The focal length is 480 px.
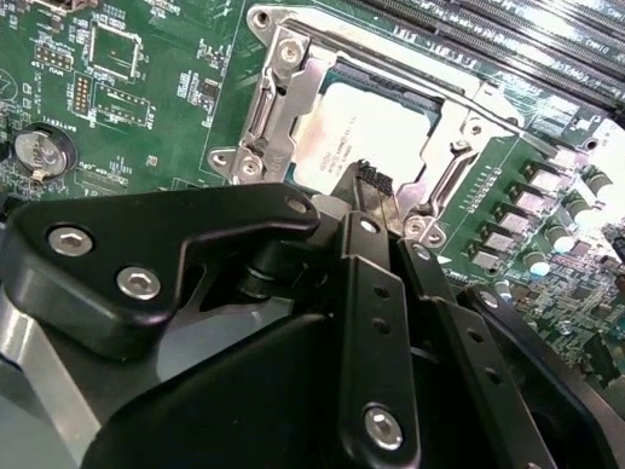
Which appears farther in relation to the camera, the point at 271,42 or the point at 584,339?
the point at 584,339

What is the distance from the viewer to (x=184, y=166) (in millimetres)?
191

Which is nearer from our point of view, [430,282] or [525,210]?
[430,282]

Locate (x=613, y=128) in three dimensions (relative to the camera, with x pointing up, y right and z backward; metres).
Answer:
(0.038, 0.108, -0.167)

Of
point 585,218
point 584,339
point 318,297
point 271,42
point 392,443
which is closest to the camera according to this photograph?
point 392,443

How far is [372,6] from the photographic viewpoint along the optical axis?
0.148m

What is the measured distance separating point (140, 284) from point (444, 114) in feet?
0.409

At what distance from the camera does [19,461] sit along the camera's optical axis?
145 mm

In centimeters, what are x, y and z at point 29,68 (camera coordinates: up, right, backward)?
(6.0, -10.3, -17.3)

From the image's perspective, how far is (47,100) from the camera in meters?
0.180

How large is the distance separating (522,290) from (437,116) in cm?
9.6

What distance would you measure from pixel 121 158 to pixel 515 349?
0.523ft

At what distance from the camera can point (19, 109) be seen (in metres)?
0.183

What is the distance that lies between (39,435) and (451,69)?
17.9 centimetres

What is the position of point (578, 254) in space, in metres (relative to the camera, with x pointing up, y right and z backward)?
(-0.008, 0.113, -0.200)

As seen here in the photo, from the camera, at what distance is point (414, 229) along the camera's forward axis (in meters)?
0.193

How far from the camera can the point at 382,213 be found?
0.140m

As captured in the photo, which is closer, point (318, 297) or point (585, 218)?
point (318, 297)

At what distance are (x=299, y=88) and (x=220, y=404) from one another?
12.0 centimetres

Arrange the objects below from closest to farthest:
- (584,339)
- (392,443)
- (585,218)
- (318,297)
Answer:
(392,443) → (318,297) → (585,218) → (584,339)

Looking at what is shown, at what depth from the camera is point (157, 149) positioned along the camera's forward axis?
0.617ft

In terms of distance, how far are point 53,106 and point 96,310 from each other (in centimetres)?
14.5

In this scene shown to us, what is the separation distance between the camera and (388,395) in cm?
6.9
